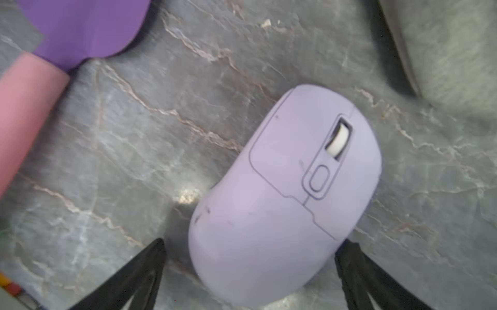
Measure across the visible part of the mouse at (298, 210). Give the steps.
Actual size ~ 5.4 cm
Endpoints: (234, 161), (341, 243)
Size in pixels = sqrt((341 - 234)**2 + (243 - 161)**2) = 135 px
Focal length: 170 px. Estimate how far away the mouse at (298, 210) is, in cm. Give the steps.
Depth = focal length * actual size / size in pixels = 170 * 5.4 / 135 = 6.8 cm
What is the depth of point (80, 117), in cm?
9.5
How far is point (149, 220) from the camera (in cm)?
9.7
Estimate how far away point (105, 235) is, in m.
0.096
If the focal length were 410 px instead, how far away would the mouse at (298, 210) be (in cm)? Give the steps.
Depth = focal length * actual size / size in pixels = 410 * 5.4 / 135 = 16.4 cm
